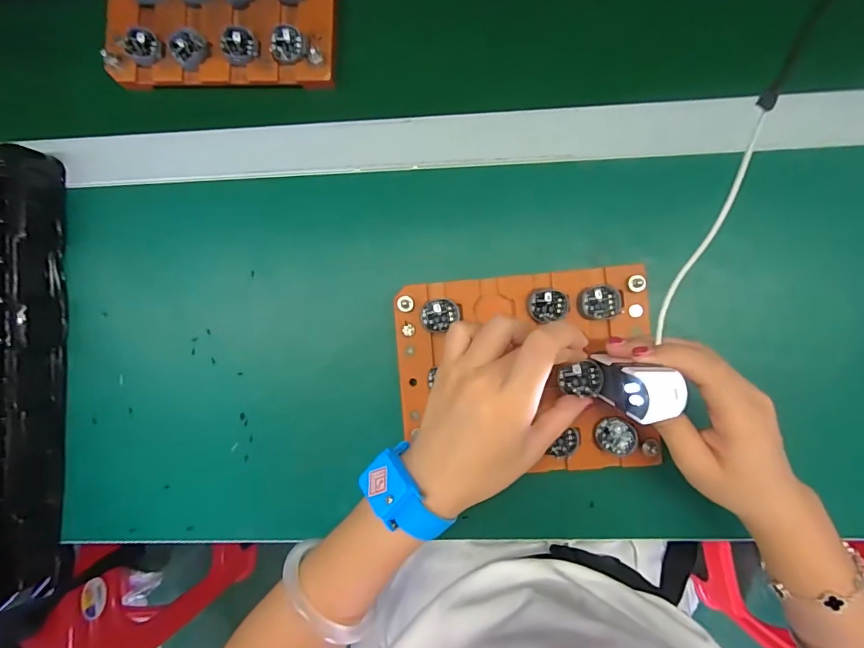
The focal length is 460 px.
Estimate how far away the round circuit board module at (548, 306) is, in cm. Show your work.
Edge pixels: (527, 306), (569, 306)
Physical size: about 3.2 cm
Apparent size = 569 - 527 = 42 px
Distance = focal length * physical size / apparent size = 460 * 3.2 / 42 = 35.0 cm
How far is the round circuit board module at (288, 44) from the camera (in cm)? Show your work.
Edge pixels: (287, 24), (287, 64)
Physical size: about 3.2 cm
Apparent size = 64 - 24 = 40 px
Distance = focal length * physical size / apparent size = 460 * 3.2 / 40 = 36.8 cm
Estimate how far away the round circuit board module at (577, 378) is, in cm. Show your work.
Edge pixels: (556, 378), (604, 378)
Physical size: about 3.1 cm
Apparent size = 604 - 556 = 48 px
Distance = focal length * physical size / apparent size = 460 * 3.1 / 48 = 29.7 cm
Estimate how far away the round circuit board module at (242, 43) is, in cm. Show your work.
Edge pixels: (239, 26), (239, 66)
Physical size: about 3.2 cm
Apparent size = 66 - 26 = 40 px
Distance = focal length * physical size / apparent size = 460 * 3.2 / 40 = 36.8 cm
